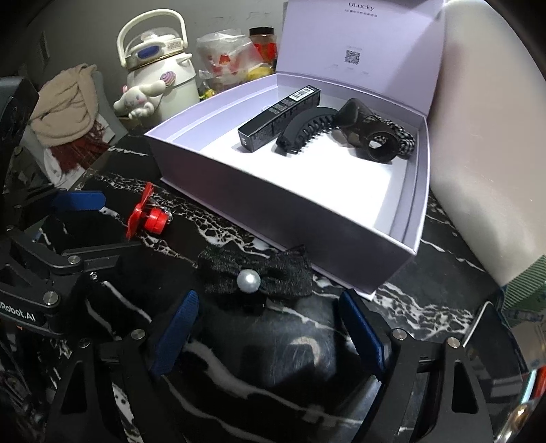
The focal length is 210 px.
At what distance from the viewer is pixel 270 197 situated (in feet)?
0.373

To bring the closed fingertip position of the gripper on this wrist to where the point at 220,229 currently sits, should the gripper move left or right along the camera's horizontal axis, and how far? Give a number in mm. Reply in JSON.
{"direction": "left", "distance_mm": 39}

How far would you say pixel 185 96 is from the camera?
0.718 feet

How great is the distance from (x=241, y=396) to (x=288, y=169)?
0.189 meters

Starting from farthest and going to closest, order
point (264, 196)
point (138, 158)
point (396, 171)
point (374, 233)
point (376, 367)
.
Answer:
point (138, 158), point (396, 171), point (264, 196), point (374, 233), point (376, 367)

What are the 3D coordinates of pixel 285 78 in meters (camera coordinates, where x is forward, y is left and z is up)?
(0.250, -0.025, 0.229)

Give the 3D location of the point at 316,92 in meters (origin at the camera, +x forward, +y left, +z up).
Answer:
(0.207, -0.057, 0.169)

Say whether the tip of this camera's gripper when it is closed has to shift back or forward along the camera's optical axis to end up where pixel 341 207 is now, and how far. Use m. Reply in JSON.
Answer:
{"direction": "forward", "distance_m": 0.037}

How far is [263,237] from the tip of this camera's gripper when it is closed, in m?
0.040

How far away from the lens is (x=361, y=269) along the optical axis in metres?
0.109

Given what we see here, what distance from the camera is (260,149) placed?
0.216 m

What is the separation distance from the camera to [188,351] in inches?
4.31

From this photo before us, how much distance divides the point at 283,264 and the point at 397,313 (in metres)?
0.090

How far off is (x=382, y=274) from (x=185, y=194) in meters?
0.172

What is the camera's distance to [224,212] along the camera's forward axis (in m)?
0.165

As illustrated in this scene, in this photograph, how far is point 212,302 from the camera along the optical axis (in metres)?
0.129

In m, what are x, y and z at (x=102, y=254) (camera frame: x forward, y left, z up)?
(0.084, 0.086, -0.011)

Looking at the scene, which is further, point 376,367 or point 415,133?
point 415,133

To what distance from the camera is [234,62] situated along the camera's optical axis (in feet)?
0.923

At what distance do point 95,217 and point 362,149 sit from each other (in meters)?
0.320

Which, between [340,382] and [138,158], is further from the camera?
[138,158]

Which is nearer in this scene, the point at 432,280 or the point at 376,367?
the point at 376,367

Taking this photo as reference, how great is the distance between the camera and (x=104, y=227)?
170 mm

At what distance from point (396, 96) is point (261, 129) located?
178 mm

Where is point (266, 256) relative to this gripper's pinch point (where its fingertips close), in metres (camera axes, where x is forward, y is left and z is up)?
(0.017, 0.003, 0.020)

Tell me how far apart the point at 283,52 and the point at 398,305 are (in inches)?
13.45

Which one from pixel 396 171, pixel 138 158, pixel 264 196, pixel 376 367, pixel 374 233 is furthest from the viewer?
pixel 138 158
